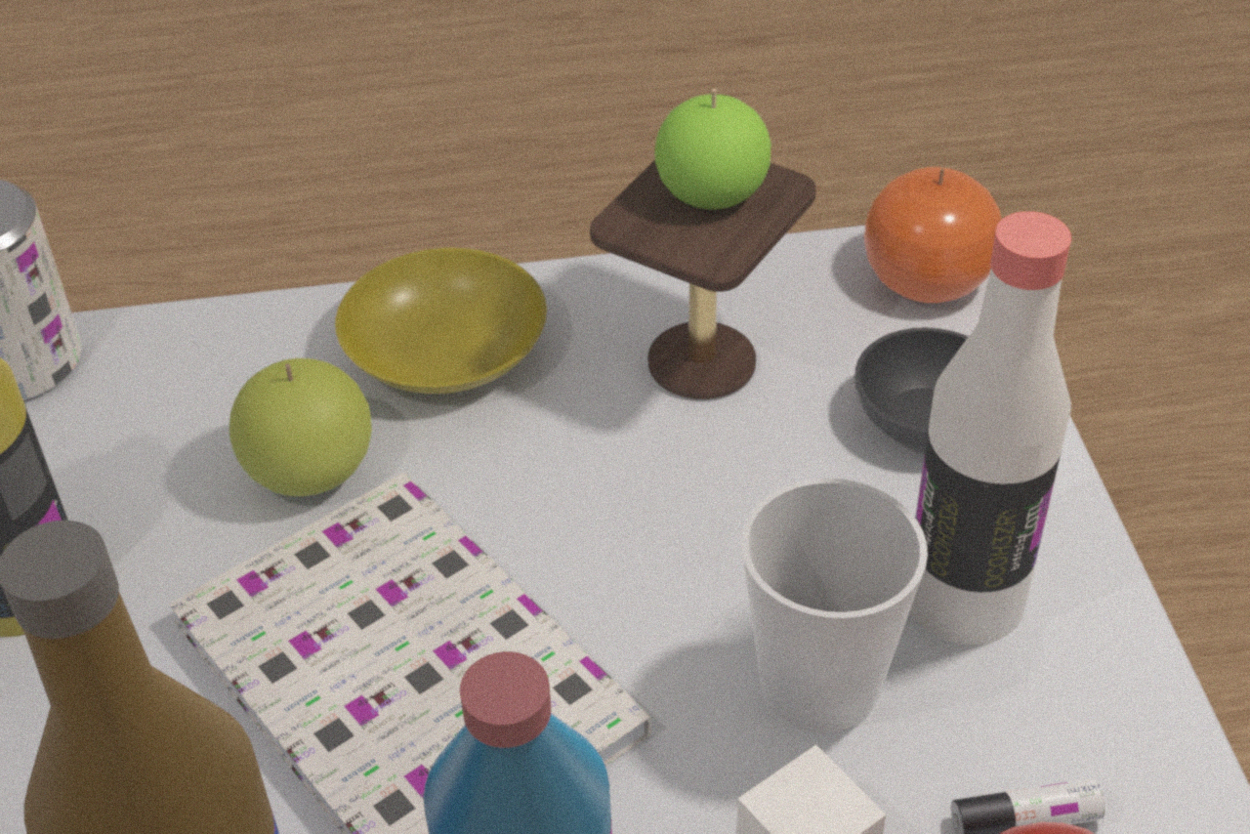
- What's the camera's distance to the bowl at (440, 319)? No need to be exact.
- The bowl at (440, 319) sits about 100 centimetres away.
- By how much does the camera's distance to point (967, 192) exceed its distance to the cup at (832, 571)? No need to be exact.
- Depth difference is 17 centimetres.
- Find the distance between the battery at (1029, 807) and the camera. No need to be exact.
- The camera is 74 centimetres from the battery at (1029, 807).
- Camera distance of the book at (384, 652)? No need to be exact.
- About 81 centimetres.
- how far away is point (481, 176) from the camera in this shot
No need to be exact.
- About 218 centimetres.
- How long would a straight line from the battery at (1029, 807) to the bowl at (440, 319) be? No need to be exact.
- Looks like 45 centimetres.
